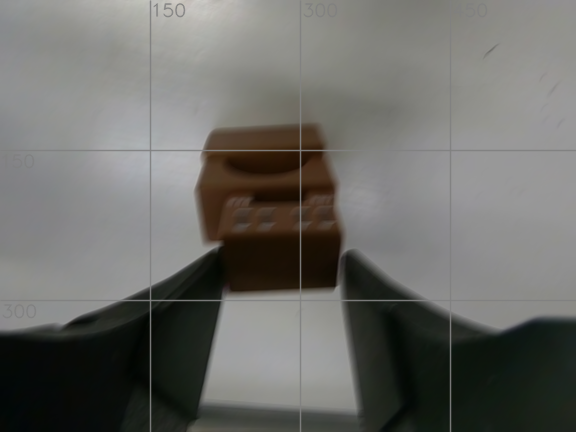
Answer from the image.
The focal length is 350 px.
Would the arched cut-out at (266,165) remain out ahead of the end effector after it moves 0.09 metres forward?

No.

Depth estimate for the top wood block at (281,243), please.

Approx. 0.130 metres.

